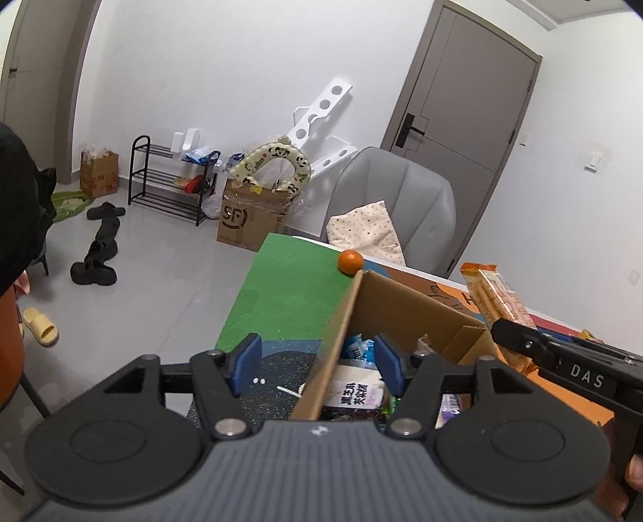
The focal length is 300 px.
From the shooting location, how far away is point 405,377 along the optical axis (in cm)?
9.1

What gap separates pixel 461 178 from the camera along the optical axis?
184.4cm

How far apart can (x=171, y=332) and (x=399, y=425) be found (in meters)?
1.282

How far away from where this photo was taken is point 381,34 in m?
1.419

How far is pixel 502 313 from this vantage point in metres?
0.187

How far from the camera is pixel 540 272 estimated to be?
1225mm

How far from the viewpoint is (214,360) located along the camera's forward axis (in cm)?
9.6

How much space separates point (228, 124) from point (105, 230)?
103.6 cm

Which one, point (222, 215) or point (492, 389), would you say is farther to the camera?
point (222, 215)

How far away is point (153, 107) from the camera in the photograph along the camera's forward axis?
5.557 ft

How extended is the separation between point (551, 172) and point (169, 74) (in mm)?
2506

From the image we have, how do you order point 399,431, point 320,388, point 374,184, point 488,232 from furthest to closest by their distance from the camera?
1. point 488,232
2. point 374,184
3. point 320,388
4. point 399,431

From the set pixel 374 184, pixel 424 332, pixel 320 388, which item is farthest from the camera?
pixel 374 184

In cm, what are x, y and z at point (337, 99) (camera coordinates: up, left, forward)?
(101.2, -11.0, 159.5)

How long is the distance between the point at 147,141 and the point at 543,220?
2608mm

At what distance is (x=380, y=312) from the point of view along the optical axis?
0.306 metres

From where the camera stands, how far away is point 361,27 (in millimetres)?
1407

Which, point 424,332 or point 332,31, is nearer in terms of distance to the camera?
point 424,332

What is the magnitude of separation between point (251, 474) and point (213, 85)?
2.127 metres

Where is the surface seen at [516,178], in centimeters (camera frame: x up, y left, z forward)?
(58.9, -128.7, 158.1)

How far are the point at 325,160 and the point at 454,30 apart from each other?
51.01 inches

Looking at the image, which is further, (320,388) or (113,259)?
(113,259)

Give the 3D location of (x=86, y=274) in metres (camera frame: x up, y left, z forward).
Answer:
(-0.030, 1.112, 1.117)
